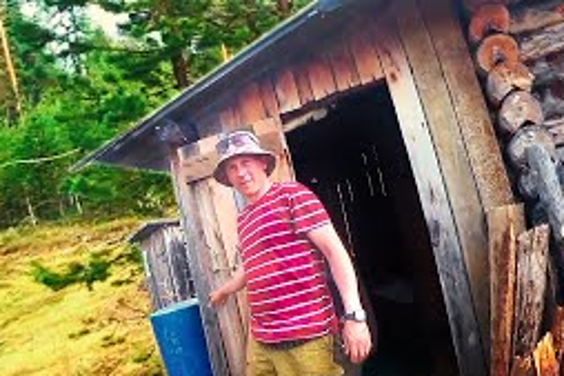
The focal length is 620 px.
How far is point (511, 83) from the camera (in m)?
2.713
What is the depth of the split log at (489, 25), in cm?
274.6
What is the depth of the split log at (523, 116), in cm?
269.1
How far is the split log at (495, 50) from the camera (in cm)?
273.8
